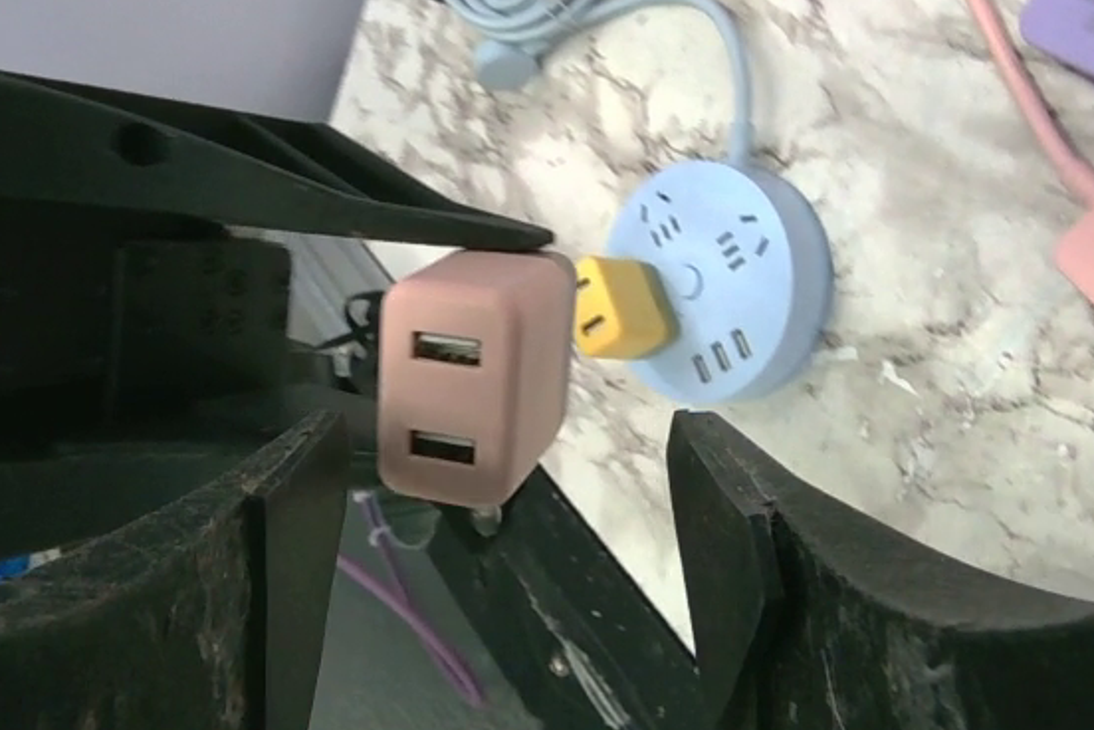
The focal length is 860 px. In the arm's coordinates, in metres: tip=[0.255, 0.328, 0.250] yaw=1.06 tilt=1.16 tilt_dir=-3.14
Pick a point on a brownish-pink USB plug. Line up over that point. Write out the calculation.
Brownish-pink USB plug: pixel (478, 316)
Spot straight below the gripper: (1021, 389)
Error right in the picture ≈ -0.003 m
Error up in the picture ≈ 0.019 m
Picture right, in the arm's axes = (cos(yaw), sin(yaw)) = (cos(1.06), sin(1.06)) = (0.489, 0.872)
Picture up, in the arm's axes = (-sin(yaw), cos(yaw)) = (-0.872, 0.489)
Move = error right × picture right + error up × picture up = -0.003 × (0.489, 0.872) + 0.019 × (-0.872, 0.489) = (-0.018, 0.007) m
New position = tip + move = (0.255, 0.328) + (-0.018, 0.007) = (0.237, 0.335) m
Length of the move = √((-0.018)² + 0.007²) = 0.019 m
Already lined up (within 0.02 m)? 0.019 < 0.02, so yes
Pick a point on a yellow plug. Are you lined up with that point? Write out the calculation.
Yellow plug: pixel (623, 316)
Spot straight below the gripper: (1021, 389)
Error right in the picture ≈ -0.130 m
Error up in the picture ≈ 0.030 m
Picture right, in the arm's axes = (cos(yaw), sin(yaw)) = (cos(1.06), sin(1.06)) = (0.489, 0.872)
Picture up, in the arm's axes = (-sin(yaw), cos(yaw)) = (-0.872, 0.489)
Move = error right × picture right + error up × picture up = -0.130 × (0.489, 0.872) + 0.030 × (-0.872, 0.489) = (-0.090, -0.099) m
New position = tip + move = (0.255, 0.328) + (-0.090, -0.099) = (0.165, 0.229) m
Length of the move = √((-0.090)² + (-0.099)²) = 0.134 m
Lined up (within 0.02 m)? 0.134 ≥ 0.02, so no
